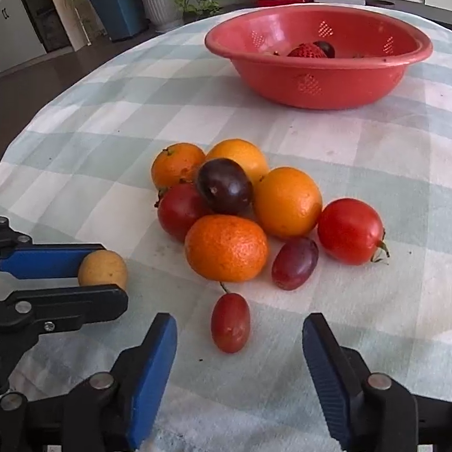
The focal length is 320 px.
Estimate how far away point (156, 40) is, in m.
0.45
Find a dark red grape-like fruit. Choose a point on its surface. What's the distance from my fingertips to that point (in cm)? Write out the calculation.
Where the fingertips would meet: pixel (239, 327), depth ≈ 12.9 cm
Dark red grape-like fruit: pixel (295, 262), depth ≈ 14.7 cm
Forward = object depth − fingertip depth = 14.7 − 12.9 = 1.8 cm
Right of the fingertips ≈ 2.6 cm
Down from the fingertips ≈ -2.6 cm
Total distance = √(forward² + right² + down²) = √(1.8² + 2.6² + (-2.6)²) = 4.1 cm
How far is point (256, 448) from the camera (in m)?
0.11
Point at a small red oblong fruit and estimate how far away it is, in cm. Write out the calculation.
Position in the image: (231, 311)
Edges: (230, 293), (230, 353)
Span in pixels = 353 − 293 = 60 px
Real span ≈ 2.7 cm
Distance from the camera = focal length × real span ÷ span in pixels = 320 × 2.7 ÷ 60 = 14.4 cm
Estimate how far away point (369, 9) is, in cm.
42.1
